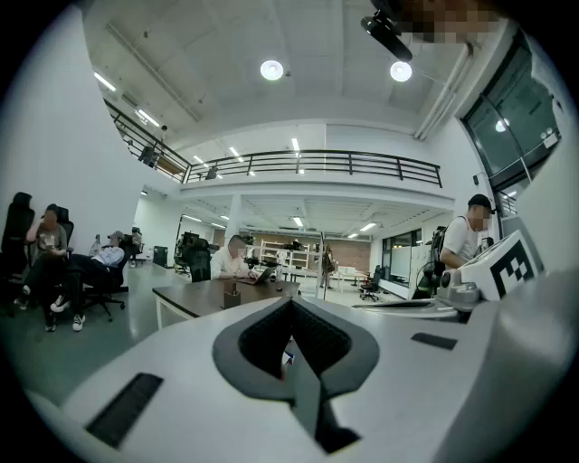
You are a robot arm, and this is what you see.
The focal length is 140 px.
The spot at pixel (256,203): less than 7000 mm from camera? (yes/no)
yes

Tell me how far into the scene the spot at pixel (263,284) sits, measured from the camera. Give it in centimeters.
138.7 cm

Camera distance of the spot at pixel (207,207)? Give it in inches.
192.4 in

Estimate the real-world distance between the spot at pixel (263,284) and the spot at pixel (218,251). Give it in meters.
0.680 m

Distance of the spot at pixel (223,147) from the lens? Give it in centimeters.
570.5 cm

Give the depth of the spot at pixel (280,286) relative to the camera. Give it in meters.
1.405 m

